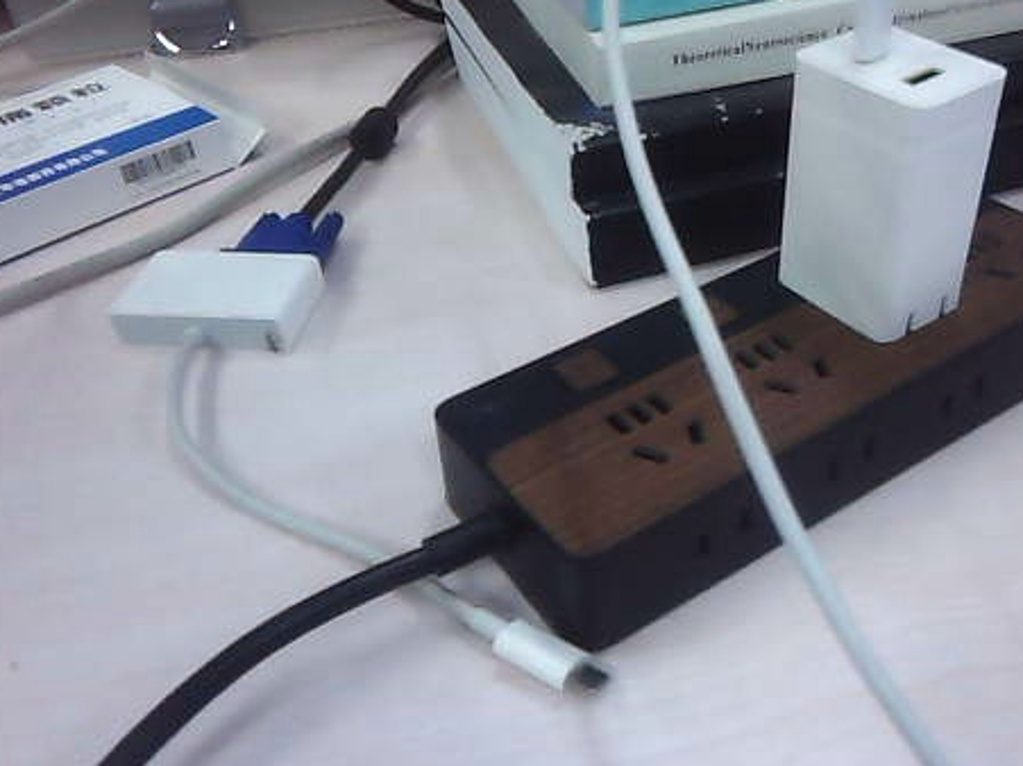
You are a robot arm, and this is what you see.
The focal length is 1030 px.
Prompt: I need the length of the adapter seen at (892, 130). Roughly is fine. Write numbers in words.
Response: seven centimetres

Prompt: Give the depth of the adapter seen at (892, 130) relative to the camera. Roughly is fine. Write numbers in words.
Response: twenty-four centimetres

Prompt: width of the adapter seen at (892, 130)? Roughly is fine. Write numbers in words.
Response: five centimetres

